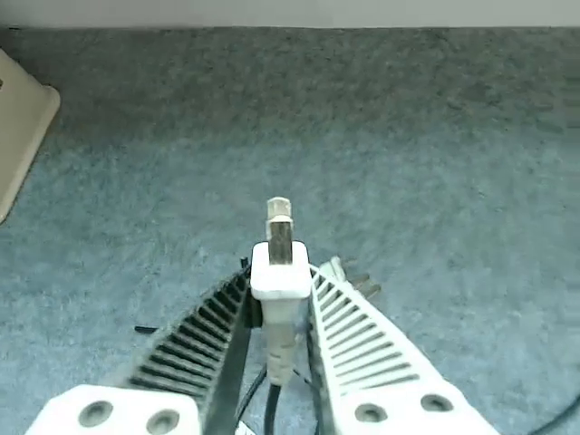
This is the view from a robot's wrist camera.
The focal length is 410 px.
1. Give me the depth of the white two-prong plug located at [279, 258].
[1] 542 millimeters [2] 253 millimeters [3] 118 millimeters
3
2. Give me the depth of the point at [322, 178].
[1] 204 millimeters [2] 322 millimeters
2
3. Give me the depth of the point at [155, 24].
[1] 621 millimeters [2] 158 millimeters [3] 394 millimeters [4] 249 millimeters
3
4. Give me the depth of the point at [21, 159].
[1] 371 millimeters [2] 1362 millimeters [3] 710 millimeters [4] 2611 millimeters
1
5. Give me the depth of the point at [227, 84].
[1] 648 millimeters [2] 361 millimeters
2
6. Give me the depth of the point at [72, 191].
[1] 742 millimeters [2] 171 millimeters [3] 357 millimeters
3
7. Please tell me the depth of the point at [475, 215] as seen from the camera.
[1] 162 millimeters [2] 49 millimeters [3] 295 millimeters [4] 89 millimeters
3
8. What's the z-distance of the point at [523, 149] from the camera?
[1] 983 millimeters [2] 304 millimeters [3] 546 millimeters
2
